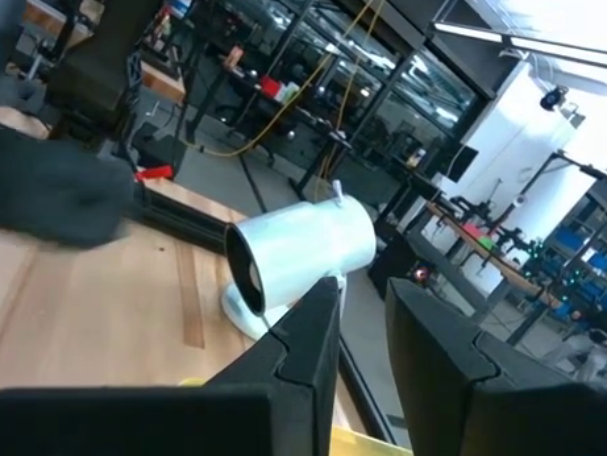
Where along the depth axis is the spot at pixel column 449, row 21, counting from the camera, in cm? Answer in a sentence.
From the lens, the spot at pixel column 449, row 21 is about 425.1 cm away.
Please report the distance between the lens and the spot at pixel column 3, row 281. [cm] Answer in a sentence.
From the viewpoint of this photo, the spot at pixel column 3, row 281 is 36.1 cm away.
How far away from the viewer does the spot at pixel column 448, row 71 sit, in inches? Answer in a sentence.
Relative to the camera, the spot at pixel column 448, row 71 sits at a depth of 175.4 in.
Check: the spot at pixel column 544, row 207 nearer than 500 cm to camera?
yes
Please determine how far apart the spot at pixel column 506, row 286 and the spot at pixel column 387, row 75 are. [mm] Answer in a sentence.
As the crow flies, the spot at pixel column 506, row 286 to the spot at pixel column 387, row 75 is 2428 mm.
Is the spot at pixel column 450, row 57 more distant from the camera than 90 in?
yes
